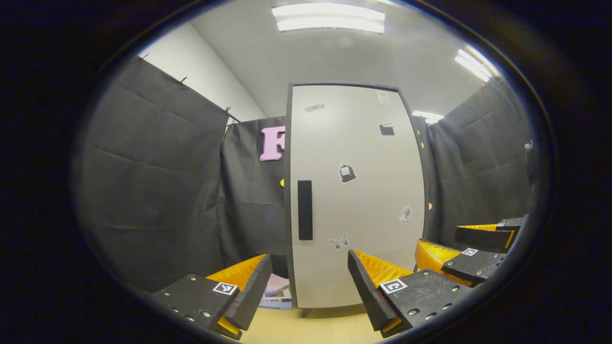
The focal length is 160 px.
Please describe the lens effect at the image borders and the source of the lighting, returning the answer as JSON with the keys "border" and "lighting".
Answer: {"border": "dark circular vignette", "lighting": "bright ceiling lights"}
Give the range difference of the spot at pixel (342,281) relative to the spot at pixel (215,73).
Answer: Around -998 mm
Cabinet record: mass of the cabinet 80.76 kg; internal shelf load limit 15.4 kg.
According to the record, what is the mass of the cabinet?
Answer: 80.76 kg
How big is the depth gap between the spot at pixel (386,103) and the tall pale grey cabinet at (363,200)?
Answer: Around 60 mm
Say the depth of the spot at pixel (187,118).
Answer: Around 759 mm
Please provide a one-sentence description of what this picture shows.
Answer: A wide-angle view shows a tall, pale cabinet with a dark handle and several stickers, standing before black curtains, with black and orange gripper fingers in the foreground.
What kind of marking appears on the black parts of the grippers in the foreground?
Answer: They bear square black-and-white marker tags.
